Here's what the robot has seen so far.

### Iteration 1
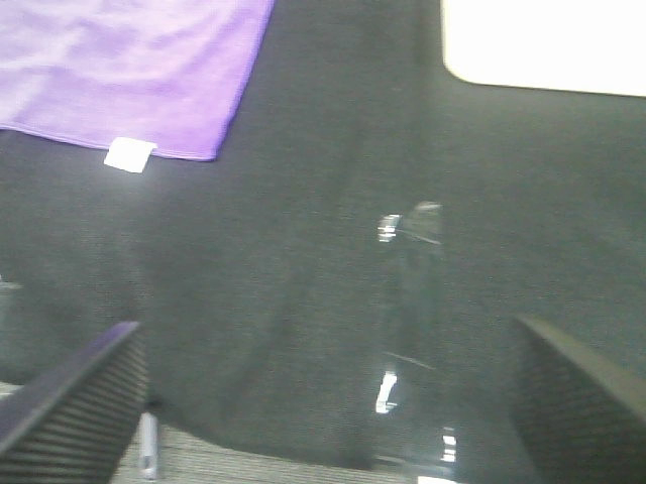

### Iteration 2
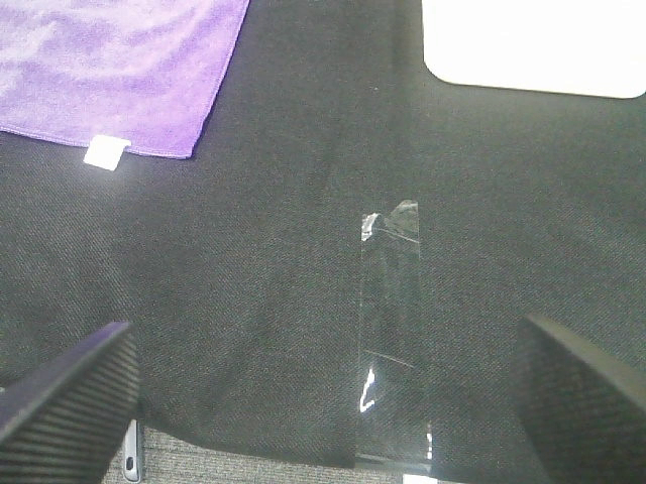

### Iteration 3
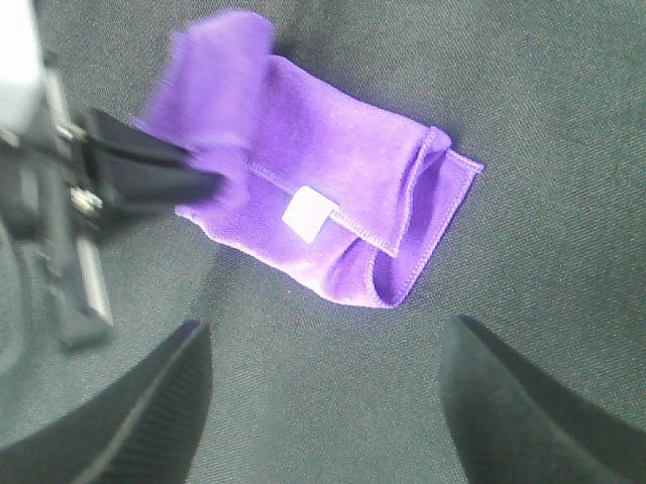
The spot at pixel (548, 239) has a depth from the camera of 28.2 centimeters.
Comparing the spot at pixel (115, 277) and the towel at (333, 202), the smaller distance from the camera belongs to the towel at (333, 202).
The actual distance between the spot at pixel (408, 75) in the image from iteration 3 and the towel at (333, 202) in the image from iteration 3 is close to 9.3 centimeters.
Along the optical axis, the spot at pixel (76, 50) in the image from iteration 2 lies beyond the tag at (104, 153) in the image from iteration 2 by 6.5 centimeters.
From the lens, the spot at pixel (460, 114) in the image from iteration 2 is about 45.7 centimeters away.
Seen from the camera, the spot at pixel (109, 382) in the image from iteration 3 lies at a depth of 35.9 centimeters.
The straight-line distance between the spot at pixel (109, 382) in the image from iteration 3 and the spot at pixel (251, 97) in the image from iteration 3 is 22.3 centimeters.
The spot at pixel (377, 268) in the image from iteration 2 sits 36.8 centimeters from the camera.
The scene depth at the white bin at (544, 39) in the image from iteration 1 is 50.9 centimeters.
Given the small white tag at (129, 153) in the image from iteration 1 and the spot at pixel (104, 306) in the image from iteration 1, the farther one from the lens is the small white tag at (129, 153) in the image from iteration 1.
